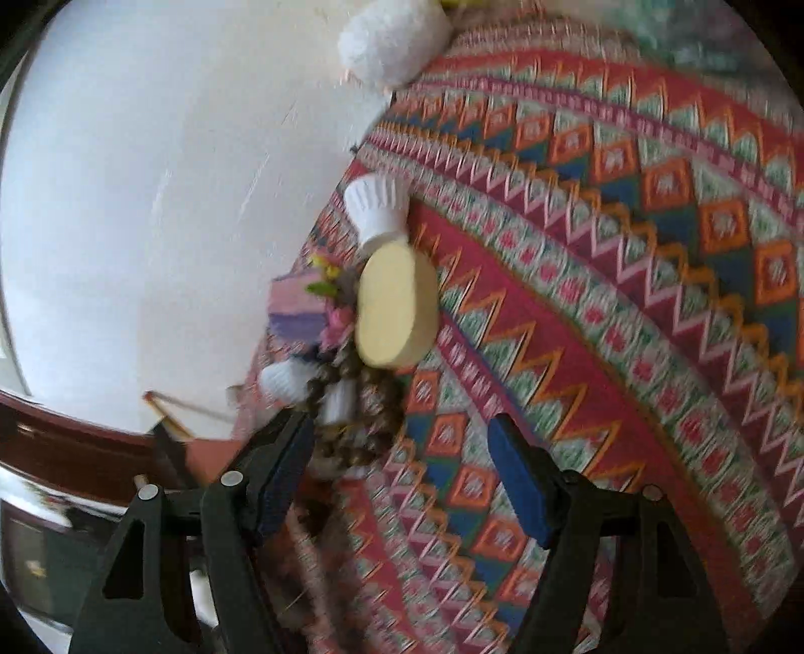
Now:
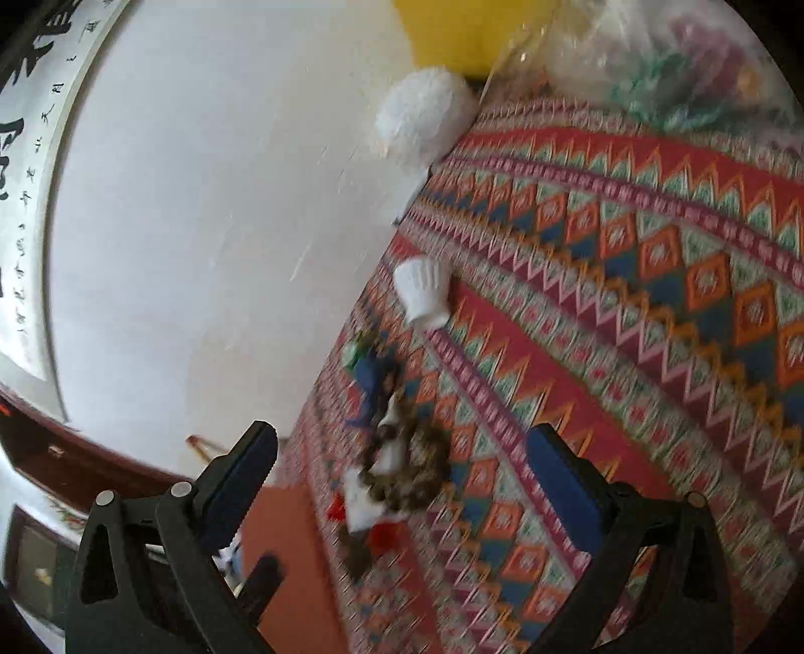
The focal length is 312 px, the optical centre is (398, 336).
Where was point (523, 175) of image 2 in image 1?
[501, 94]
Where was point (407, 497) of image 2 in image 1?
[359, 450]
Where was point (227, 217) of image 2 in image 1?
[172, 152]
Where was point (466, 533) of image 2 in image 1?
[431, 498]
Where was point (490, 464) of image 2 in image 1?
[459, 419]
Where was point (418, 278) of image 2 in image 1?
[370, 196]
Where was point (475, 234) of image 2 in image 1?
[442, 154]
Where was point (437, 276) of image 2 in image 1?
[394, 195]
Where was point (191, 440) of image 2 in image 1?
[148, 397]
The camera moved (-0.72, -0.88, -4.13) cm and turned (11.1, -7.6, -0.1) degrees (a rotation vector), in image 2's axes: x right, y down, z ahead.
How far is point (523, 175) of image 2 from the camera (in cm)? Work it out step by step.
Match in image 1: (501, 94)
Lens distortion: too large to triangulate
Depth by eye ≈ 26.6 cm
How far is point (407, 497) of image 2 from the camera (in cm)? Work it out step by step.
Match in image 1: (359, 450)
Lens distortion: too large to triangulate
Depth by eye ≈ 25.5 cm
